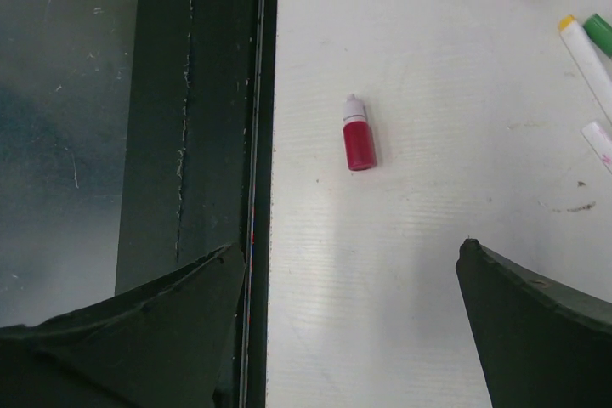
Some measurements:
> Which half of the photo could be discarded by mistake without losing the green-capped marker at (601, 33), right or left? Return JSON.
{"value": "left"}
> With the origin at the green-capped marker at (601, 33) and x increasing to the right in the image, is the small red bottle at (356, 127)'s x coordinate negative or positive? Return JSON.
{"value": "negative"}
